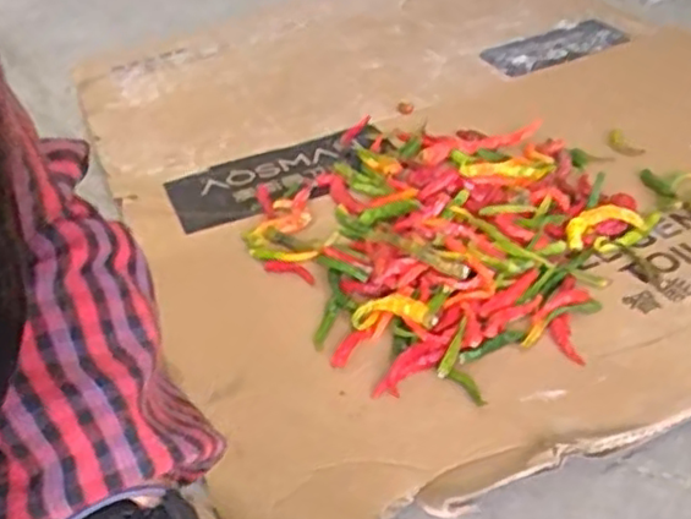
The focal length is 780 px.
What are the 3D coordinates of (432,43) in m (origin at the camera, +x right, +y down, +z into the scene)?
(0.122, -0.300, 1.105)

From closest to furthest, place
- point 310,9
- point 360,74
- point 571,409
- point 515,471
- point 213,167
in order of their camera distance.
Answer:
point 515,471
point 571,409
point 213,167
point 360,74
point 310,9

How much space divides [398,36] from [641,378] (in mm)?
728

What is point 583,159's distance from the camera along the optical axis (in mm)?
776

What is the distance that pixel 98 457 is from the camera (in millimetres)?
287

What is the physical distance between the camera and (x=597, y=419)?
19.98 inches

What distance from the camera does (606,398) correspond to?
0.53m

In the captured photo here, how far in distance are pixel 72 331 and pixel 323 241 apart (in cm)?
40.3

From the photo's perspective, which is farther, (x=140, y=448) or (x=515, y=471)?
(x=515, y=471)

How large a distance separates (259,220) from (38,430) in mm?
480

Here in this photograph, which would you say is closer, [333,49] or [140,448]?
[140,448]

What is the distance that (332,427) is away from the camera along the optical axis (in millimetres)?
552

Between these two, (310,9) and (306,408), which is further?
(310,9)

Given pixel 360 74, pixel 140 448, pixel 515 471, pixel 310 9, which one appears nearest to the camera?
pixel 140 448

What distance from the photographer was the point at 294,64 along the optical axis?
3.695 feet

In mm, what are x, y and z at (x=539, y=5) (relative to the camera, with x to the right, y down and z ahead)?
(277, -359, 1117)

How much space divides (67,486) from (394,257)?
15.93 inches

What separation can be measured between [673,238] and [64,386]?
54.6 centimetres

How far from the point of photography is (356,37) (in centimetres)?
117.5

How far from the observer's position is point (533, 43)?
103.5 cm

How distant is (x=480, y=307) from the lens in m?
0.61

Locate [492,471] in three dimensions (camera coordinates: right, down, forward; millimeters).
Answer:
(93, 134, 480)

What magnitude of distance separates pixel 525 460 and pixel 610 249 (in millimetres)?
262
